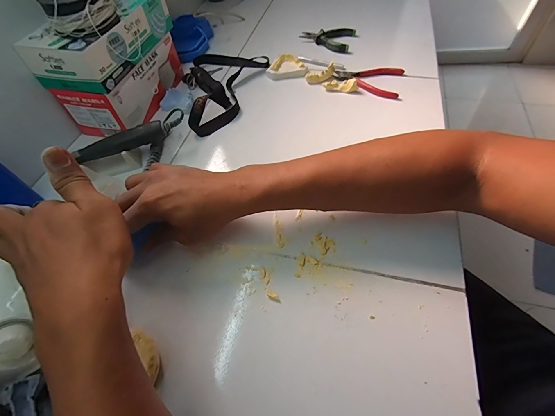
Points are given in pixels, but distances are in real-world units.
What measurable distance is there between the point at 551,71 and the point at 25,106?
2.474m

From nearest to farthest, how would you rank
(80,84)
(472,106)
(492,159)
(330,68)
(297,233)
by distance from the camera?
1. (492,159)
2. (297,233)
3. (80,84)
4. (330,68)
5. (472,106)

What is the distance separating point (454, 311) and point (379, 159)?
0.172 metres

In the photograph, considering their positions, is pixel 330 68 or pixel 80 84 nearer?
pixel 80 84

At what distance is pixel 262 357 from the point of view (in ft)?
0.905

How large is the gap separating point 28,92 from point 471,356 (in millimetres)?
757

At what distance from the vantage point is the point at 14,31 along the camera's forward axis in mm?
488

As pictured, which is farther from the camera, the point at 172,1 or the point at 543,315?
the point at 172,1

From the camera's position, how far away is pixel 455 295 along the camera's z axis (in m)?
0.300

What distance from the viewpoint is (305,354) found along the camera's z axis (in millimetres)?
278

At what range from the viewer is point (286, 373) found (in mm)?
267

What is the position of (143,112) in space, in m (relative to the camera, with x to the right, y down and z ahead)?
(-0.223, -0.159, 0.480)

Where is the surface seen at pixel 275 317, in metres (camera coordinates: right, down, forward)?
(-0.002, 0.114, 0.300)

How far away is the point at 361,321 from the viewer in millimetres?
293

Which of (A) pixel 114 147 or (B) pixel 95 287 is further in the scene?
(A) pixel 114 147

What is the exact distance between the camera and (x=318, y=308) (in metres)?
0.303

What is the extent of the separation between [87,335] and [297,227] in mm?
240

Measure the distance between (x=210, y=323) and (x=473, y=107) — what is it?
6.269 feet

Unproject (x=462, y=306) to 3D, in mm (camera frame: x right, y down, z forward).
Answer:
(188, 100, 293)

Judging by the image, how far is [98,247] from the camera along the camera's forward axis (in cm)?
20.5

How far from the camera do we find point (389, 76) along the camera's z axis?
0.527 m

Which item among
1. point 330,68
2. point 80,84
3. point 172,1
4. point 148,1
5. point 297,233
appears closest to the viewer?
point 297,233

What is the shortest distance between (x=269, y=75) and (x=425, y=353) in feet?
1.656
